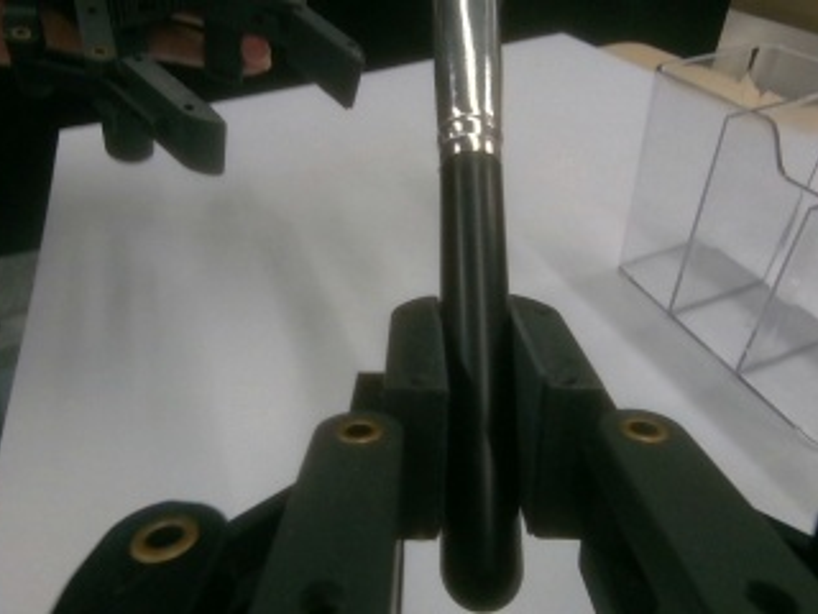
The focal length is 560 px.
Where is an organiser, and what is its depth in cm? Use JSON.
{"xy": [793, 249], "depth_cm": 18.5}
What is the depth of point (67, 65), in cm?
18.3
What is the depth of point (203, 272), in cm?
31.1
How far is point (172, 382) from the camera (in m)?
0.250
